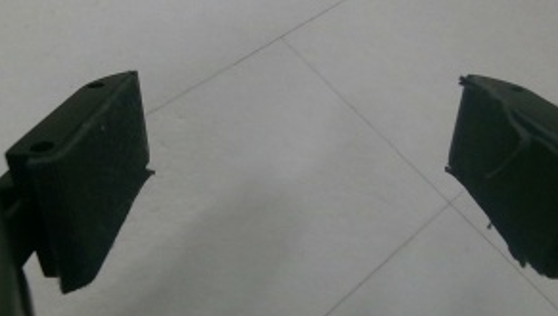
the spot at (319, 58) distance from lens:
17 centimeters
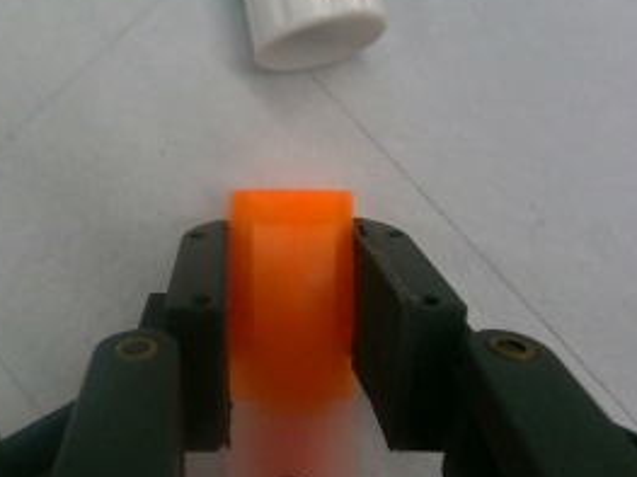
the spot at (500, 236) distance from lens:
12 centimeters
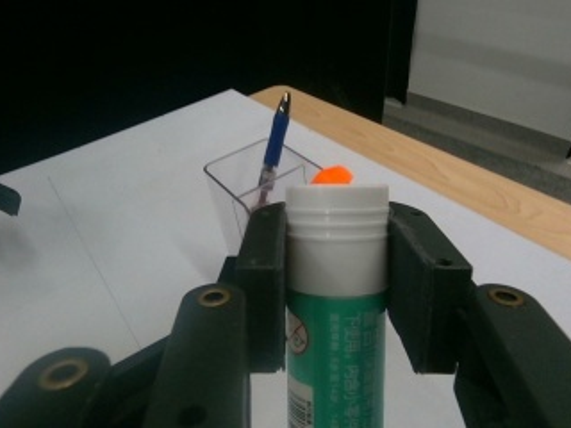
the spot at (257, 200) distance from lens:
27 centimeters
